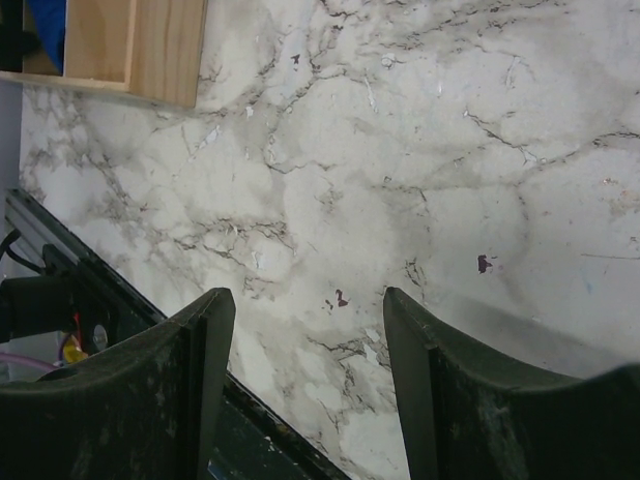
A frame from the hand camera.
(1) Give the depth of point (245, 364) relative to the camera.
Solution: 27.3cm
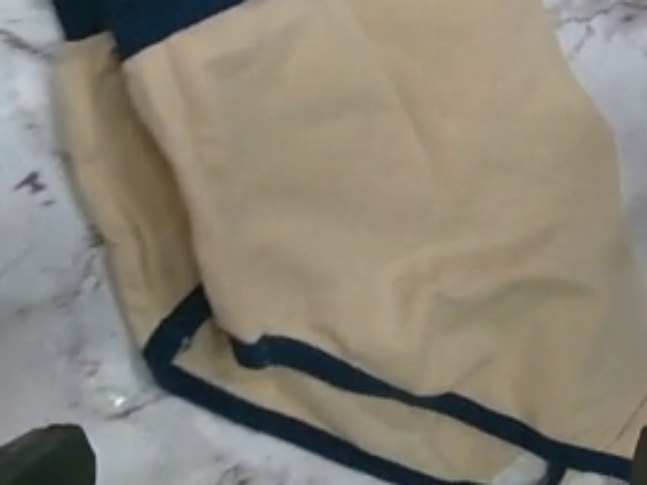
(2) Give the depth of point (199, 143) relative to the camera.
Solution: 25.0cm
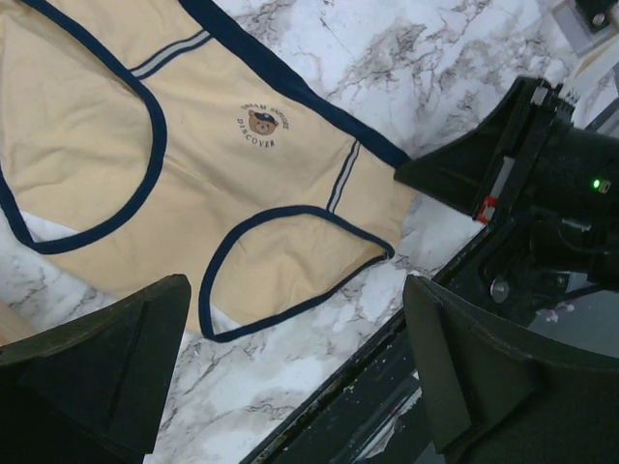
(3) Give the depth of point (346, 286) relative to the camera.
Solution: 32.7cm
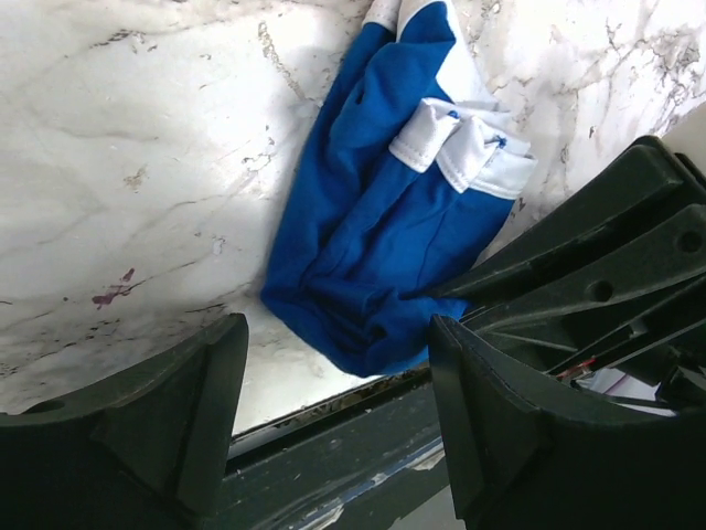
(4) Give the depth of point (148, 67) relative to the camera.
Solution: 11.1cm
